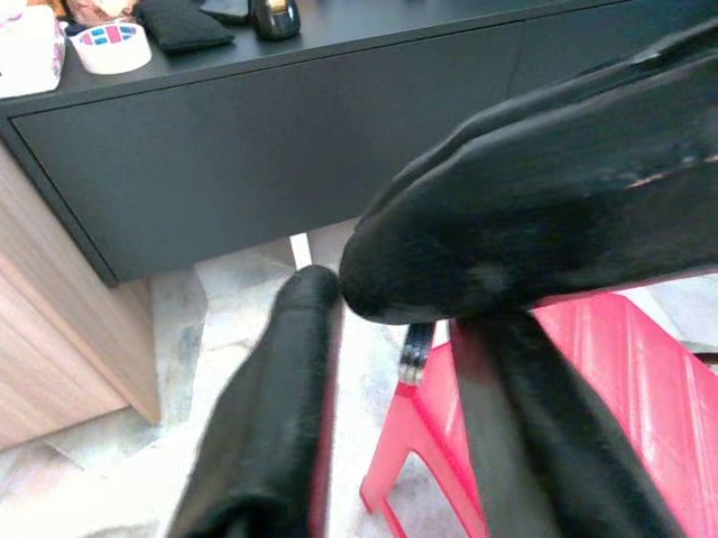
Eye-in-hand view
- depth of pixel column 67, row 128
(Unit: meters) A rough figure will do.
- roughly 0.61 m
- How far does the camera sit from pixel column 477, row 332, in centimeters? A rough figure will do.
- roughly 7 cm
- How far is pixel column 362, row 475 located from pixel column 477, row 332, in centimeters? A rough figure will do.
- roughly 80 cm
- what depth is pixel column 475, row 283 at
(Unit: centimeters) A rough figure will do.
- roughly 7 cm
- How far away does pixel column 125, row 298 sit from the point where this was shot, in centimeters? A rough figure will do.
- roughly 88 cm
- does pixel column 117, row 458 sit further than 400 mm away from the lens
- yes
